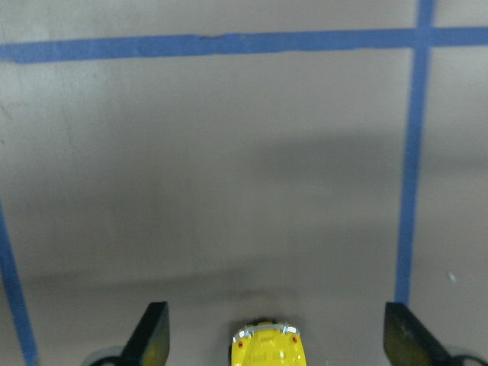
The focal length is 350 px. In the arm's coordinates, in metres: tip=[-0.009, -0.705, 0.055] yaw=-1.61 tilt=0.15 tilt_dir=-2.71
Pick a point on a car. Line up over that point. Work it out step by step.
Car: pixel (266, 348)
Going straight down, the gripper lands at: (260, 256)
Offset right in the picture ≈ 0.002 m
Offset up in the picture ≈ -0.046 m
Picture right, in the arm's axes = (cos(yaw), sin(yaw)) = (cos(-1.61), sin(-1.61)) = (-0.039, -0.999)
Picture up, in the arm's axes = (-sin(yaw), cos(yaw)) = (0.999, -0.039)
Move = offset right × picture right + offset up × picture up = 0.002 × (-0.039, -0.999) + (-0.046) × (0.999, -0.039) = (-0.046, 0.000) m
Target = tip + move = (-0.009, -0.705) + (-0.046, 0.000) = (-0.055, -0.705) m
Length of the move = √((-0.046)² + 0.000²) = 0.046 m
Lined up already (within 0.02 m)? 0.046 ≥ 0.02, so no
